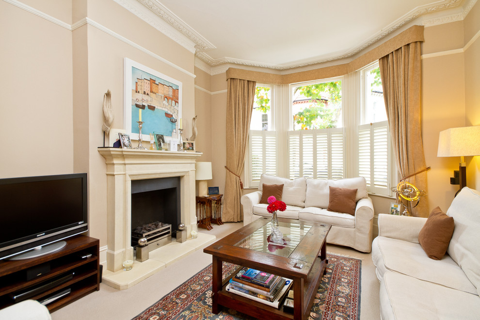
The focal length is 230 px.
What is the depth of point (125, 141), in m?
2.57
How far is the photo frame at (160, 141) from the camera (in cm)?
308.4
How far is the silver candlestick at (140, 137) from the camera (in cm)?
275.6
